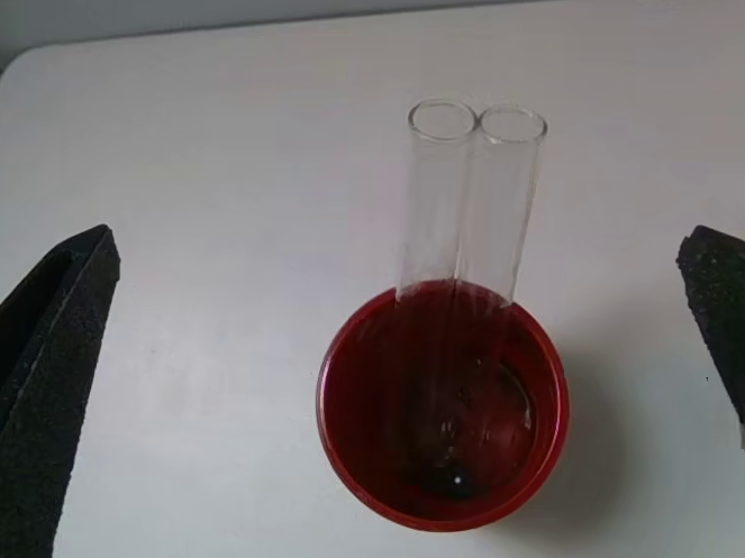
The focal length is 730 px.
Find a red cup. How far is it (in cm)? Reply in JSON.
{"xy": [361, 377], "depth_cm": 27.4}
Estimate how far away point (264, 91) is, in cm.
39.9
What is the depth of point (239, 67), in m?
0.41
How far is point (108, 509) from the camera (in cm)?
35.0
